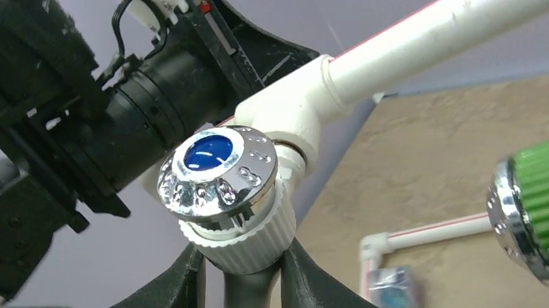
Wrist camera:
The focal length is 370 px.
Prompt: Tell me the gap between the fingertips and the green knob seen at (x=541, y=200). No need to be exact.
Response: 10 cm.

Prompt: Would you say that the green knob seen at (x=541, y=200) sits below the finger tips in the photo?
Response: No.

